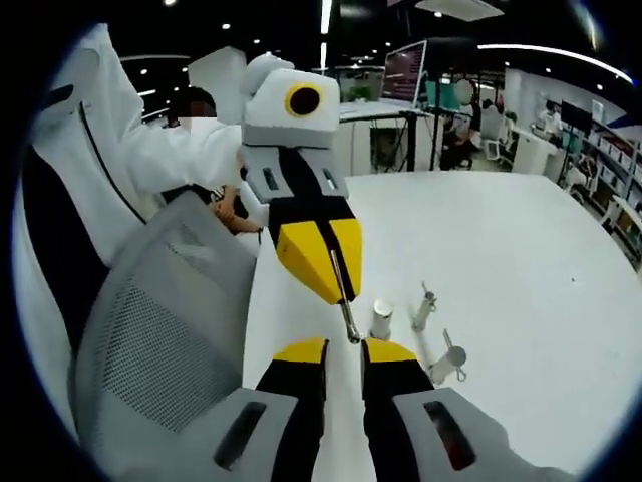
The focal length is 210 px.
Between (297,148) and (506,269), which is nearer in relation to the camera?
(297,148)

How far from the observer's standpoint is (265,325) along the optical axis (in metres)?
0.25

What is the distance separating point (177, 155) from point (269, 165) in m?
0.19

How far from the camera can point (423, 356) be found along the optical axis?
20.1 centimetres

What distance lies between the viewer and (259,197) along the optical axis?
0.12 meters

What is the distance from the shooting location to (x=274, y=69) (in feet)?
0.39

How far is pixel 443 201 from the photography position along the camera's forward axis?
44.0 centimetres

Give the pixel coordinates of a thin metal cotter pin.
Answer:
(348, 319)

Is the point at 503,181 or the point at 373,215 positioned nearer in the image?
the point at 373,215

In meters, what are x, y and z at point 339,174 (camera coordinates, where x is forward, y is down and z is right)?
(0.161, -0.056, 0.004)

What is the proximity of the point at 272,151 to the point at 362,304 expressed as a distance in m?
0.21

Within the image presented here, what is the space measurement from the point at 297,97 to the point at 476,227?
397mm

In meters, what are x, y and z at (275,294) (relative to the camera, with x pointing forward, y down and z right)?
(0.291, 0.068, -0.084)

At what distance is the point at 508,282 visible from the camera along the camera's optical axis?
0.25 metres

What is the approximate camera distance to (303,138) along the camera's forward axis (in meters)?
0.15

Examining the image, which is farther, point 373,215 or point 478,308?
point 373,215

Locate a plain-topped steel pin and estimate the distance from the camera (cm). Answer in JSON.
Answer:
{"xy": [381, 319], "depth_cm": 18.8}

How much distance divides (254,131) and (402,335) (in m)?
0.25

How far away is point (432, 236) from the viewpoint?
1.155ft
